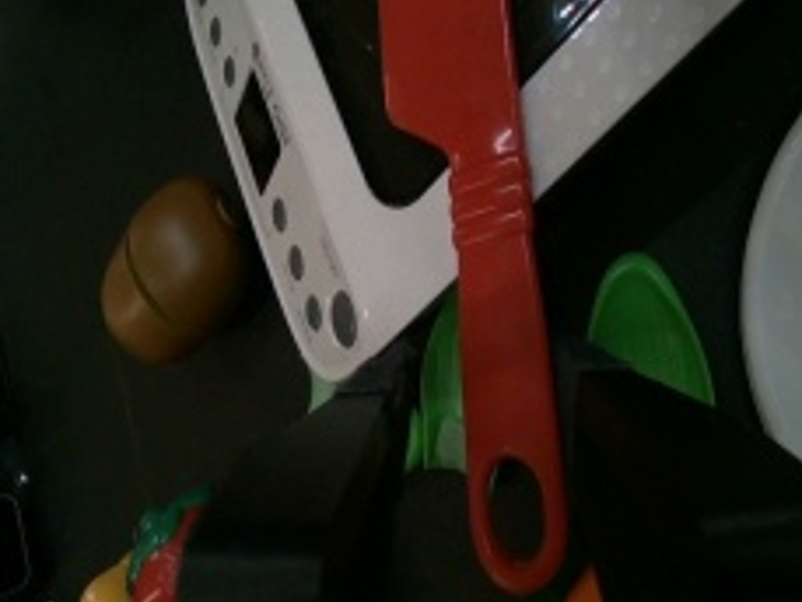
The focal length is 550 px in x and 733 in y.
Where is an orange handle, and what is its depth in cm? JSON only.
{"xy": [506, 358], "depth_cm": 13.1}
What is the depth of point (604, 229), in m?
0.156
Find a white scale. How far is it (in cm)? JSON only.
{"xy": [351, 267], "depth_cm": 16.1}
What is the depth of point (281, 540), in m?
0.072
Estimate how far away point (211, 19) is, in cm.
20.0
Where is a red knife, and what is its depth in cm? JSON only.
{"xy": [450, 64], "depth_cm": 14.1}
